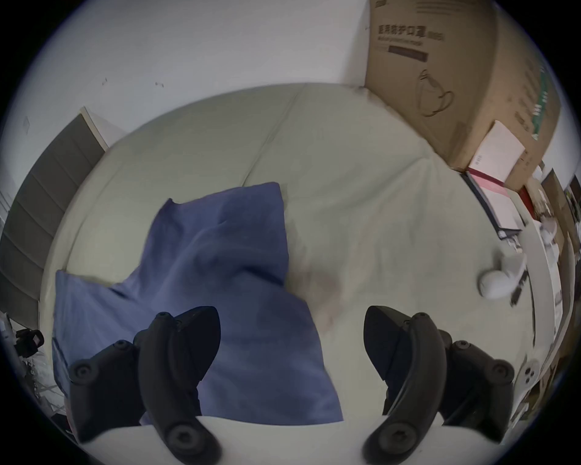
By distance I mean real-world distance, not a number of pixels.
> distance from the spot at pixel x=356, y=341 to the spot at pixel x=248, y=190? Answer in a sentence.
A string stretched from the spot at pixel x=356, y=341 to the spot at pixel x=248, y=190 would measure 0.194 m.
> I'd like the distance from the camera to the spot at pixel x=282, y=288. Answer in a sentence.
The camera is separated from the spot at pixel x=282, y=288 by 0.150 m.
> What is the distance between the camera and the spot at pixel x=334, y=272? Answer in a sentence.
The distance from the camera to the spot at pixel x=334, y=272 is 0.155 m.
> Quick check: how far is the spot at pixel x=197, y=133 from the spot at pixel x=247, y=329? Answer in a sentence.
The actual distance between the spot at pixel x=197, y=133 and the spot at pixel x=247, y=329 is close to 0.423 m.
> quick check: the spot at pixel x=247, y=329 or the spot at pixel x=197, y=133 closer to cam? Answer in a sentence.
Between the spot at pixel x=197, y=133 and the spot at pixel x=247, y=329, the nearer to the camera turns out to be the spot at pixel x=247, y=329.
> Does the spot at pixel x=248, y=190 or the spot at pixel x=325, y=318 sit farther from the camera? Answer in a sentence.
In terms of distance to the camera, between the spot at pixel x=248, y=190 and the spot at pixel x=325, y=318 the larger belongs to the spot at pixel x=248, y=190.
> What's the camera depth reading for the spot at pixel x=356, y=341? Answer in a sentence.
From the lens, the spot at pixel x=356, y=341 is about 0.122 m away.
> Compute the norm of the vector from the spot at pixel x=334, y=272 to the spot at pixel x=325, y=318. Answer in a sentence.
The distance of the spot at pixel x=334, y=272 from the spot at pixel x=325, y=318 is about 0.043 m.
